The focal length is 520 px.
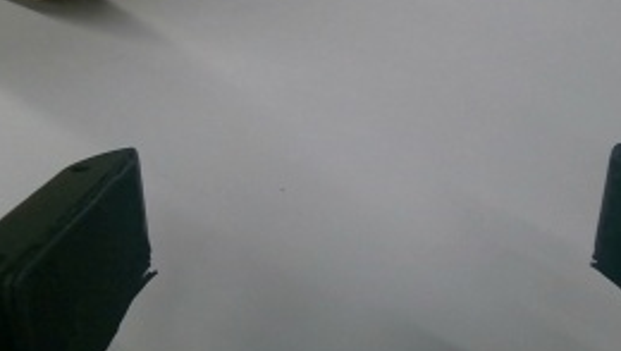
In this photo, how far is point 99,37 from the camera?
0.171 meters

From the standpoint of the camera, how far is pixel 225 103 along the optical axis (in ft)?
0.526

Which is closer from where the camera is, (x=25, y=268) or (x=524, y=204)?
(x=25, y=268)

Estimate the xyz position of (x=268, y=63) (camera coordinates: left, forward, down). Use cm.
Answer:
(1.4, 17.3, -3.8)

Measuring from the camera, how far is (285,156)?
0.151 metres

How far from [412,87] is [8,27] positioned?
0.135 meters

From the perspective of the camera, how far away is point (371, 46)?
184 millimetres

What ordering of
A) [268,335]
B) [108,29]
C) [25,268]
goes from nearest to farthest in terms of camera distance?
1. [25,268]
2. [268,335]
3. [108,29]

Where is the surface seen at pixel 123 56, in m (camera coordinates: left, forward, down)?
(0.061, 0.167, -0.039)

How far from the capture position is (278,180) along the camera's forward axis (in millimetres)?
146

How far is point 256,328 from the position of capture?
0.122 meters

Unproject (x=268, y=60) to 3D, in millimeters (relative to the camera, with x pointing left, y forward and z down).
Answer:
(14, 173, -39)

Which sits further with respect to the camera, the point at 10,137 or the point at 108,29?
the point at 108,29

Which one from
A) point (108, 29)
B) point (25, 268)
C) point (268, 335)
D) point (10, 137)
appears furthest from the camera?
point (108, 29)

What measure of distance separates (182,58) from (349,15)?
6.5cm

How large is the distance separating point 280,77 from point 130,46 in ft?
0.167

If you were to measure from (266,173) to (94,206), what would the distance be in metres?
0.073

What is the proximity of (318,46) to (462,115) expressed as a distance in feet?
0.180

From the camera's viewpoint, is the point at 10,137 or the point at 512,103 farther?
the point at 512,103

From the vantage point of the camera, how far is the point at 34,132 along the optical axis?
146mm

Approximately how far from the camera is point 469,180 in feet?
0.504

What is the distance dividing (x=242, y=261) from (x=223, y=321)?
15 mm

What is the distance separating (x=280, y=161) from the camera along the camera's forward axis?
15.0cm
